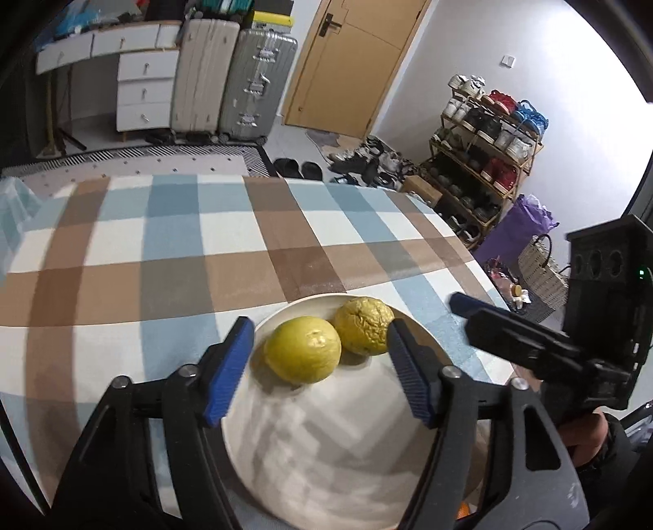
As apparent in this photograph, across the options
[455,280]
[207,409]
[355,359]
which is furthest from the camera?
[455,280]

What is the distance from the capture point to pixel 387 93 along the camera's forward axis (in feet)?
6.680

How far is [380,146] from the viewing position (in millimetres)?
2089

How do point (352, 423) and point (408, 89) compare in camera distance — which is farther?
point (408, 89)

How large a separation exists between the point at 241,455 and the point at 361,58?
2459 millimetres

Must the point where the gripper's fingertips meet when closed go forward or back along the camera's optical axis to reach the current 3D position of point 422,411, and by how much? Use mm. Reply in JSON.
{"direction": "back", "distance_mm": 64}

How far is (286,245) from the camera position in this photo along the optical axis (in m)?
0.270

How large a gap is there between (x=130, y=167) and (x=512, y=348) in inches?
57.61

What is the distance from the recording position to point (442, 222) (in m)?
0.465

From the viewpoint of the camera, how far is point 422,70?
5.592ft

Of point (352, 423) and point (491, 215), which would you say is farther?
point (491, 215)

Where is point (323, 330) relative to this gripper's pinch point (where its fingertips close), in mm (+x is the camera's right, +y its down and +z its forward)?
(3, 13, 24)

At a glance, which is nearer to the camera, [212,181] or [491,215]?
[212,181]

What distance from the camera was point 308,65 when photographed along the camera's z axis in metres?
1.606

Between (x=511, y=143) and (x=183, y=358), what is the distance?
1.633m

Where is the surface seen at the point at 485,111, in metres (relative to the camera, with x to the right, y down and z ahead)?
(1.030, -0.897, 1.112)

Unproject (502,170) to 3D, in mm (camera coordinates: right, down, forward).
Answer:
(1071, -504, 1127)

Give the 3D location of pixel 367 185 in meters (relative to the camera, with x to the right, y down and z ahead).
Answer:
(0.300, -0.439, 1.513)

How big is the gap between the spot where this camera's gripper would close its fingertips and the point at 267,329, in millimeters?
57

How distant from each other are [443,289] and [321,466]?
26.9 cm

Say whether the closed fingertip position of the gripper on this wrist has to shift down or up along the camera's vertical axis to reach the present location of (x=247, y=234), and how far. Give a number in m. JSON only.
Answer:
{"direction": "up", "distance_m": 0.058}

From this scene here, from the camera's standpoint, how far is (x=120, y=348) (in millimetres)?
134

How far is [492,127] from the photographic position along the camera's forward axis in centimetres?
107.2

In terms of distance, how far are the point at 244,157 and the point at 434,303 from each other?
4.398 feet

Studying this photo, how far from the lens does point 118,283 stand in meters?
0.167

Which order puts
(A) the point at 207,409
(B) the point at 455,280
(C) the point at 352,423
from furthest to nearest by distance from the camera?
(B) the point at 455,280 > (C) the point at 352,423 > (A) the point at 207,409

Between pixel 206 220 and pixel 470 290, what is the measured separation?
376 mm
